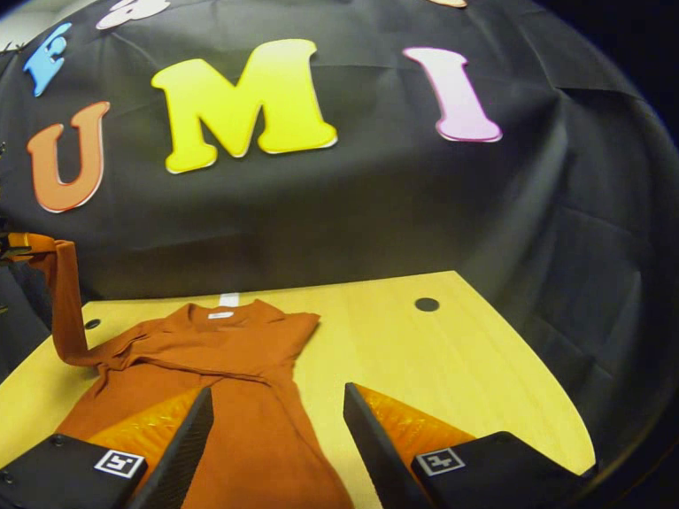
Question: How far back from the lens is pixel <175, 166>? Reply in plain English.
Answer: Pixel <175, 166> appears at a camera distance of 48.5 centimeters.

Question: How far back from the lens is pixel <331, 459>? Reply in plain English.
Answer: Pixel <331, 459> appears at a camera distance of 25.3 centimeters.

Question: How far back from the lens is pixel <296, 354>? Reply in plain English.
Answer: Pixel <296, 354> appears at a camera distance of 43.6 centimeters.

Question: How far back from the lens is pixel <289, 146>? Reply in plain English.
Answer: Pixel <289, 146> appears at a camera distance of 50.6 centimeters.

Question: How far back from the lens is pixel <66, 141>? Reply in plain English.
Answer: Pixel <66, 141> appears at a camera distance of 39.6 centimeters.

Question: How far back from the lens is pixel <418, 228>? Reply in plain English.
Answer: Pixel <418, 228> appears at a camera distance of 63.8 centimeters.

